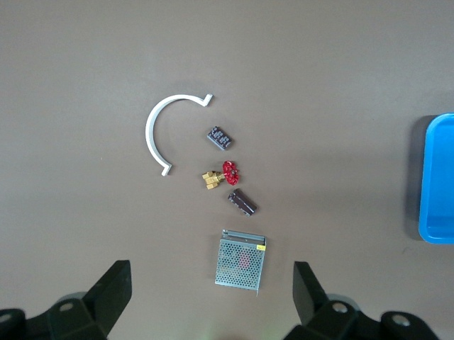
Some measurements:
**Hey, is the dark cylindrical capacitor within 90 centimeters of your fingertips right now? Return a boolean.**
true

